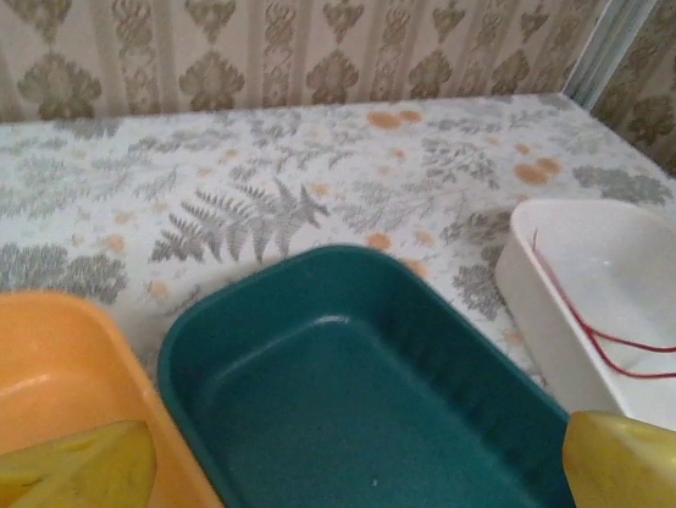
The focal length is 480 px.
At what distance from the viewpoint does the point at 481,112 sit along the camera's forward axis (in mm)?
624

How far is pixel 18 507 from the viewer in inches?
2.48

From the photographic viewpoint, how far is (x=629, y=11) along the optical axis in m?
0.647

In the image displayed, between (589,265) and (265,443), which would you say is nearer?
(265,443)

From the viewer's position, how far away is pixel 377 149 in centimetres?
51.8

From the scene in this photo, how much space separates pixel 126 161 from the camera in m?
0.431

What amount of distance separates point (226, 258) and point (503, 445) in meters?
0.235

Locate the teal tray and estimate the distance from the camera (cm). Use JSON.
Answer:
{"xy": [443, 340], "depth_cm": 29.0}

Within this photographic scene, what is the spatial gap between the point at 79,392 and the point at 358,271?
0.182 metres

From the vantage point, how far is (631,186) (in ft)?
1.840

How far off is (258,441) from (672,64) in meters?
0.709

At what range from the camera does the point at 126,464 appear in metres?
0.085

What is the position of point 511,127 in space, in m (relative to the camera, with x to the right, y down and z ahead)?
(0.225, -0.163, 0.612)

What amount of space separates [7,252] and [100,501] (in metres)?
0.329

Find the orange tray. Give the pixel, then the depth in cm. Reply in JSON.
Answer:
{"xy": [28, 376], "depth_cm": 27.5}

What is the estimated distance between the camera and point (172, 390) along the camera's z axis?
8.73 inches

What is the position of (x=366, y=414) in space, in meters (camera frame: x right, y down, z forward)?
(0.018, 0.101, 0.294)

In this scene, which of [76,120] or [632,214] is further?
[76,120]

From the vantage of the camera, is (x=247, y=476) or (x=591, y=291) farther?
(x=591, y=291)
